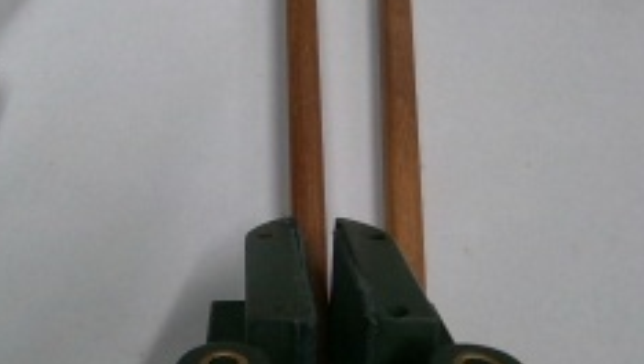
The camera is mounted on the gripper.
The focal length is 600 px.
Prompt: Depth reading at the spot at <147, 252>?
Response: approx. 11.4 cm

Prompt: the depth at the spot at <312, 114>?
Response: approx. 13.5 cm

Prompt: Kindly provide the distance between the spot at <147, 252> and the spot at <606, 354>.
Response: approx. 9.4 cm

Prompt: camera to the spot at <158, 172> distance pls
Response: approx. 12.4 cm

